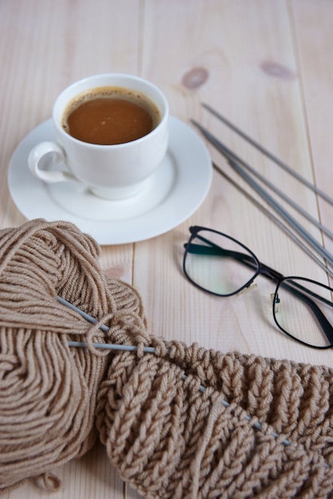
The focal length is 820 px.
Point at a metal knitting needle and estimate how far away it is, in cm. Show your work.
Pixel: (144, 349)
Edges: (57, 298), (290, 443)
Apparent span = sqrt((290 - 57)**2 + (443 - 298)**2) = 274 px
Actual span ~ 15.9 cm
Distance = focal length * actual span / apparent span = 820 * 15.9 / 274 = 47.6 cm
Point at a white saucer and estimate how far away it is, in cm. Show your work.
Pixel: (123, 214)
Edges: (11, 196), (209, 186)
Apparent span = sqrt((209 - 11)**2 + (196 - 186)**2) = 198 px
Actual span ~ 14.7 cm
Distance = focal length * actual span / apparent span = 820 * 14.7 / 198 = 60.9 cm
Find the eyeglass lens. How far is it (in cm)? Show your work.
Pixel: (219, 263)
Edges: (187, 248), (251, 279)
Apparent span = sqrt((251 - 187)**2 + (279 - 248)**2) = 71 px
Actual span ~ 5.1 cm
Distance = focal length * actual span / apparent span = 820 * 5.1 / 71 = 58.9 cm
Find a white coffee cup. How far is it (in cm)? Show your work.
Pixel: (98, 158)
Edges: (36, 175), (167, 116)
Apparent span = sqrt((167 - 36)**2 + (175 - 116)**2) = 144 px
Actual span ~ 10.2 cm
Distance = focal length * actual span / apparent span = 820 * 10.2 / 144 = 58.1 cm
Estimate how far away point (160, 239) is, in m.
0.594
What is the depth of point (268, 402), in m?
0.479
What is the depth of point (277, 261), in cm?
58.6
